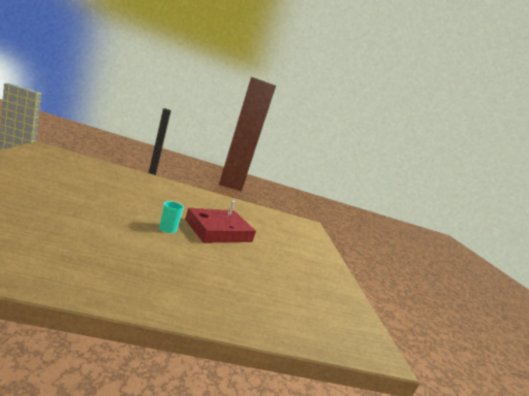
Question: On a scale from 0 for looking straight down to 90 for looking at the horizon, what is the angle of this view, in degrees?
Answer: approximately 74 degrees

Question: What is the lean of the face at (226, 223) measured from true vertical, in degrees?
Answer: approximately 89 degrees

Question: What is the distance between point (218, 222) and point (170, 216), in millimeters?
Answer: approximately 98mm

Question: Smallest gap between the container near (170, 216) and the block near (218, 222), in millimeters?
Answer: approximately 33mm

